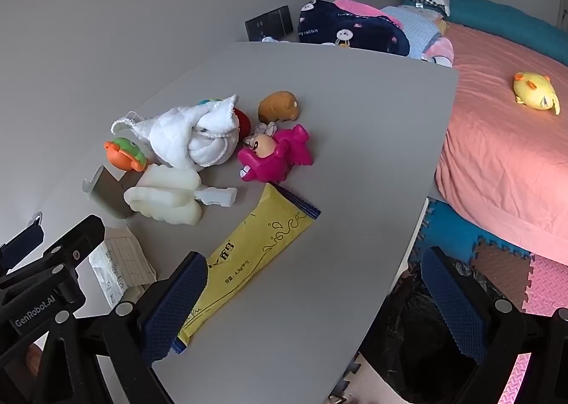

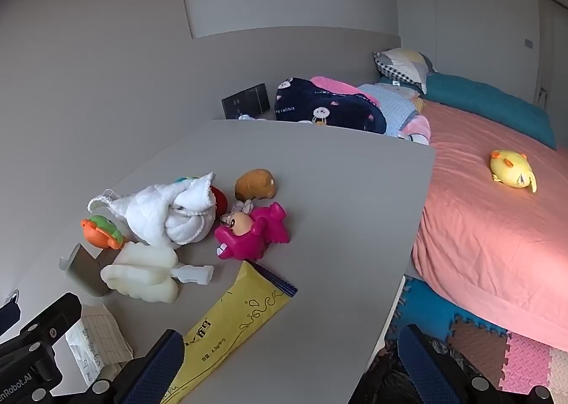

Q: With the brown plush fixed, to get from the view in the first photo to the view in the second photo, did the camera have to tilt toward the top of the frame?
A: Yes.
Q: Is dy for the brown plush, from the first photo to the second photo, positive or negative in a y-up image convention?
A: Negative.
